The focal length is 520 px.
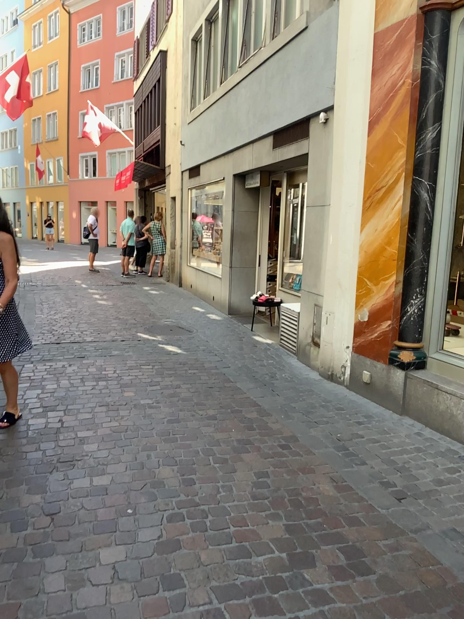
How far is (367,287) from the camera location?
430 cm

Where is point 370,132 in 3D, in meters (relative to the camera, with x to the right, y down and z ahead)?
(1.11, -1.42, 4.19)

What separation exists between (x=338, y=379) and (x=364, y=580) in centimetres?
284

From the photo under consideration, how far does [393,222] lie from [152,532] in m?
2.94

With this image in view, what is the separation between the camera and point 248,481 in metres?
2.89

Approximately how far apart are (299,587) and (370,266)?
2.80 m

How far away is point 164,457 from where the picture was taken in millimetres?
3129

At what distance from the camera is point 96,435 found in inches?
134

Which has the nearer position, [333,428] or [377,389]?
[333,428]

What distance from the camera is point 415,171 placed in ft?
13.1

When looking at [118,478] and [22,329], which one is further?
[22,329]

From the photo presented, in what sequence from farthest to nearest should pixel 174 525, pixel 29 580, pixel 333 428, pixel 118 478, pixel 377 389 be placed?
pixel 377 389, pixel 333 428, pixel 118 478, pixel 174 525, pixel 29 580

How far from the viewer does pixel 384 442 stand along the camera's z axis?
139 inches

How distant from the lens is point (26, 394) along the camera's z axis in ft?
13.5

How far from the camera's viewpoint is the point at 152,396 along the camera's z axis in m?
4.23

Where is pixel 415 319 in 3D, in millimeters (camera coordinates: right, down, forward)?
(1469, 92, 4145)

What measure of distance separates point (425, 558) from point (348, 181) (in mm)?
3166

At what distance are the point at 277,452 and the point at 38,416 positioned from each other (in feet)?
5.70

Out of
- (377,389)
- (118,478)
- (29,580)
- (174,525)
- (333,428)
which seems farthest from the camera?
(377,389)

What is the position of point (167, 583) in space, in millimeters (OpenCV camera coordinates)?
(-261, 1083, 2031)

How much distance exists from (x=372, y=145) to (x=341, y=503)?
2811 millimetres

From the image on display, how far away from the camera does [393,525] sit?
2.53 metres
